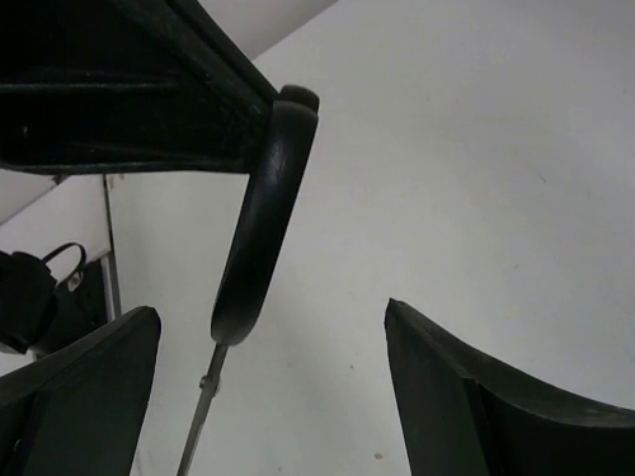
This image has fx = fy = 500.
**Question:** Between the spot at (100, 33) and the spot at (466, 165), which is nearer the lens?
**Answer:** The spot at (100, 33).

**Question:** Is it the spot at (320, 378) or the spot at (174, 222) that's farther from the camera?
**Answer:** The spot at (174, 222).

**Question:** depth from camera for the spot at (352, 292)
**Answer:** 43.4 centimeters.

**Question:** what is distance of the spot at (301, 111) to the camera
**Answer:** 10.4 centimeters.

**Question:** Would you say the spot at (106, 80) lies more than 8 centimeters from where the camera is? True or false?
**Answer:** True.

